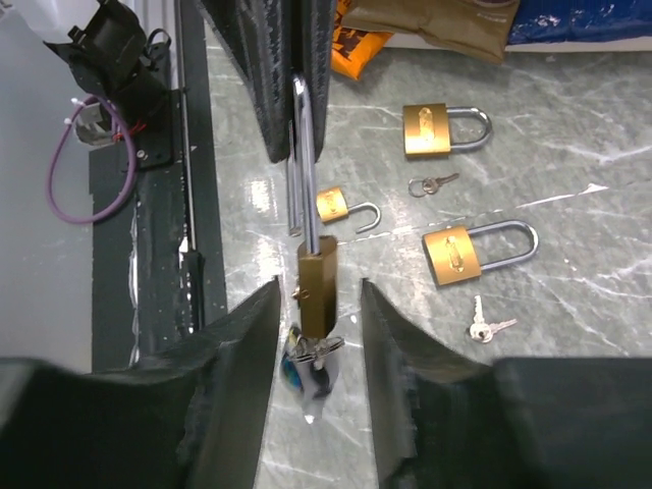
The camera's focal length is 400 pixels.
**The padlock at (318, 280) nearer to the lens than pixel (352, 88)? Reply YES or NO.**
YES.

**Determine the distance from the padlock at (318, 280) to pixel (91, 280).**
My estimate is 0.448 meters.

**Report the depth value at pixel (592, 63).**
I'd say 0.478 meters.

**What depth would a depth sensor at the camera report for pixel (423, 231)?**
0.439 meters, roughly.

**Please give distance of pixel (352, 88) from pixel (405, 144).**
Roughly 0.115 meters.

**Please determine how far apart pixel (344, 63) and pixel (592, 63) are.**
roughly 0.299 meters

**Report the depth value at pixel (344, 63).**
The depth is 0.471 meters.

**distance pixel (147, 198) and pixel (423, 231)**
About 0.336 meters apart.

